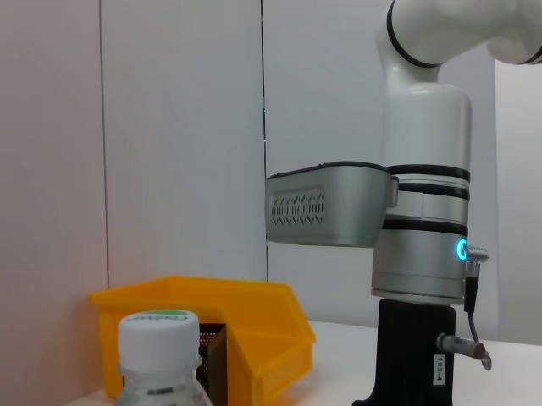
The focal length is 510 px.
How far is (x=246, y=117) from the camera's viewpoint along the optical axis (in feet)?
3.016

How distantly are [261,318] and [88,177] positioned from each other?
26.3cm

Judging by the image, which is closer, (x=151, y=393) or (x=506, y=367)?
(x=151, y=393)

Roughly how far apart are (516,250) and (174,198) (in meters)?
1.739

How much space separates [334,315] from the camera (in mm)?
930

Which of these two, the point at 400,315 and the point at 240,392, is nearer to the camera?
the point at 400,315

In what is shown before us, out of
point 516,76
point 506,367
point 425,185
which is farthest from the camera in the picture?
point 516,76

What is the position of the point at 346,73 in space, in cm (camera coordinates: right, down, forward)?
(14.2, -23.2, 90.4)

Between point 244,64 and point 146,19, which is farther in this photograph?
point 244,64

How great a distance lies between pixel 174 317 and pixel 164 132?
54.7cm

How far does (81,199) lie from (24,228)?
8.0 cm

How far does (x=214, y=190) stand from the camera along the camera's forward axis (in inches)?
32.83

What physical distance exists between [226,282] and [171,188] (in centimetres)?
17.1

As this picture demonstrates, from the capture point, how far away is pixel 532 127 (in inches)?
78.71

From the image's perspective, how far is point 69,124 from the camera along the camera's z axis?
577 mm

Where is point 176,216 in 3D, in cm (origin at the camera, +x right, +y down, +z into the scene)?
(-12.9, 1.5, 74.8)

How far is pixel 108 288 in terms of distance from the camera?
0.633 metres

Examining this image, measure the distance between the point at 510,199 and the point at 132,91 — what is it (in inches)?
71.19

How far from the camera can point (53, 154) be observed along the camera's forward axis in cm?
56.0

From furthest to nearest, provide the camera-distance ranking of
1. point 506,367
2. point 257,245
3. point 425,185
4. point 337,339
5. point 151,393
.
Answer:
point 257,245
point 337,339
point 506,367
point 425,185
point 151,393

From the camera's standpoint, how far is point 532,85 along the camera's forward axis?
1.997 meters

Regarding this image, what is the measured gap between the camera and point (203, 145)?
2.641 feet

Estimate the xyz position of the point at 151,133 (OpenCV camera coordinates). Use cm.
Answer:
(-15.4, -9.8, 69.8)
